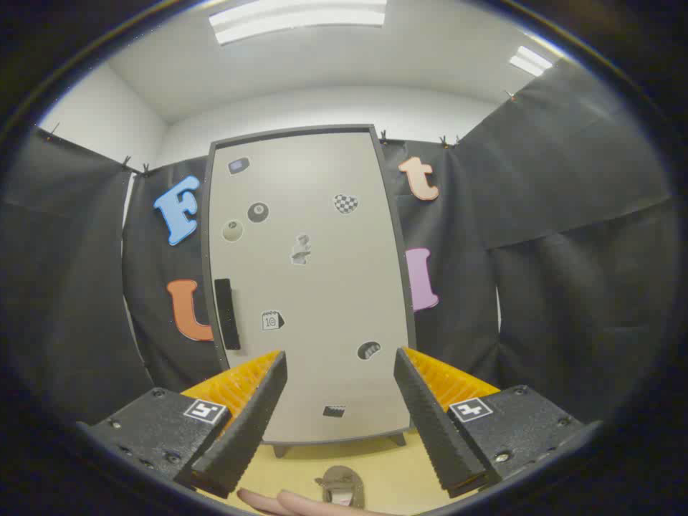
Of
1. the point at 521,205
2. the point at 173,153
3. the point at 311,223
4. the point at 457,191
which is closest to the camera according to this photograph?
the point at 311,223

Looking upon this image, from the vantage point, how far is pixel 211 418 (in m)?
0.06

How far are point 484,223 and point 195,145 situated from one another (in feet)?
6.97

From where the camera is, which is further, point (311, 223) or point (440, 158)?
point (440, 158)

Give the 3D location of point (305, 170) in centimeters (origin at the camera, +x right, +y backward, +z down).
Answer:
(-8.0, -46.7, -21.7)

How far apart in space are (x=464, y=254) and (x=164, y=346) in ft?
5.17

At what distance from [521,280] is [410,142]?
3.363 feet

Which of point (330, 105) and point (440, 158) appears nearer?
point (440, 158)

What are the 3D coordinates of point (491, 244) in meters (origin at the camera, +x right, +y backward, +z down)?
(0.671, -0.919, -0.076)

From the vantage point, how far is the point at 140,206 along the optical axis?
870 millimetres

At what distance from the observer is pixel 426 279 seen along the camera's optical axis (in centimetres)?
104.7

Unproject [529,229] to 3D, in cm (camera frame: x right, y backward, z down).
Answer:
(71.2, -68.4, -13.3)

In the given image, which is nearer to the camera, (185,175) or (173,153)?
(185,175)

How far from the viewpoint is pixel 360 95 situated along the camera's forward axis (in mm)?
1611

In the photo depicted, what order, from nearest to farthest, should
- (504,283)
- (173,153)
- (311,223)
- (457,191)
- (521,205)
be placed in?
(311,223), (521,205), (504,283), (457,191), (173,153)

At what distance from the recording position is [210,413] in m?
0.06

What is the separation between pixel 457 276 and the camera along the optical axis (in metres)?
1.07

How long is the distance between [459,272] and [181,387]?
5.070ft

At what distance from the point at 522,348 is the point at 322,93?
2.50 meters

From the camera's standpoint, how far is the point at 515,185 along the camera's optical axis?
710 millimetres

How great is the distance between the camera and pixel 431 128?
1611 mm

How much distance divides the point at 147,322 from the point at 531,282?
1734 millimetres

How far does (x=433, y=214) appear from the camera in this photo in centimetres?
111.2
